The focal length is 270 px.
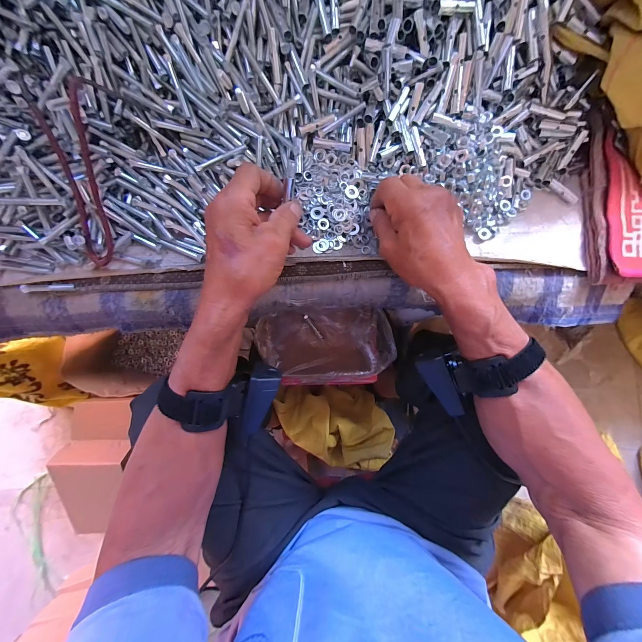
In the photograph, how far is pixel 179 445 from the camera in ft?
0.734

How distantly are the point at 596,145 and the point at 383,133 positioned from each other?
263mm

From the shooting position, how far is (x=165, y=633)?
192 millimetres

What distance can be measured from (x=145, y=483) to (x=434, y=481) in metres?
0.346

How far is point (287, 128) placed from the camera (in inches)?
12.38

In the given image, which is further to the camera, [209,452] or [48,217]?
[48,217]

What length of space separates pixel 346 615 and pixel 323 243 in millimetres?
367

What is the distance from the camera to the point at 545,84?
1.001 ft

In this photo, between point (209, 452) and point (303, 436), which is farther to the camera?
point (303, 436)

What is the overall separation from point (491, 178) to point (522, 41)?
0.136 meters

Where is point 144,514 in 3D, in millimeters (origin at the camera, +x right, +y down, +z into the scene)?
(-144, 158, 220)

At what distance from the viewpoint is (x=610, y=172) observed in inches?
12.57

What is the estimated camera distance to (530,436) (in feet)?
0.766

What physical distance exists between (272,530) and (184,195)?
456mm

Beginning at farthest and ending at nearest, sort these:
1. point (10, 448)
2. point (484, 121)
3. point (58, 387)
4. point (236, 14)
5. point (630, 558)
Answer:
point (10, 448)
point (58, 387)
point (484, 121)
point (236, 14)
point (630, 558)

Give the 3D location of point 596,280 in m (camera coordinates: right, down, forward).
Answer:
(0.335, -0.050, 0.328)

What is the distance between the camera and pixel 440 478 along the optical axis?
36.2 centimetres

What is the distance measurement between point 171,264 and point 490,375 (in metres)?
0.344

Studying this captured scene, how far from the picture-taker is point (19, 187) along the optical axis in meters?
0.262

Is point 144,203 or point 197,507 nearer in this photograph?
point 197,507

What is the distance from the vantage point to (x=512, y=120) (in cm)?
31.6

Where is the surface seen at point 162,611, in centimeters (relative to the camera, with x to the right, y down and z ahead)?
(-11.6, 21.2, 19.7)

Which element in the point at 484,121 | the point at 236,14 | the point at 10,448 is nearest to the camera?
the point at 236,14
